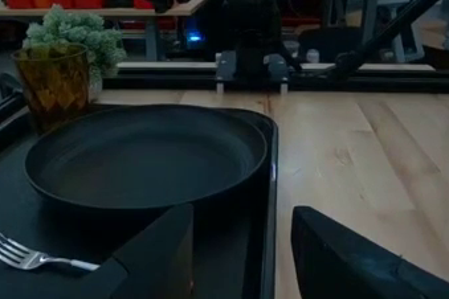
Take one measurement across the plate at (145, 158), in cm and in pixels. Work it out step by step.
True size ≈ 25.0 cm
Opposite edges: (25, 163), (267, 152)
Apparent size = sqrt((267 - 25)^2 + (163 - 152)^2) = 242 px
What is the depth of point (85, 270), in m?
0.331
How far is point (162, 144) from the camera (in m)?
0.531
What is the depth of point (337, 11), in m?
2.687
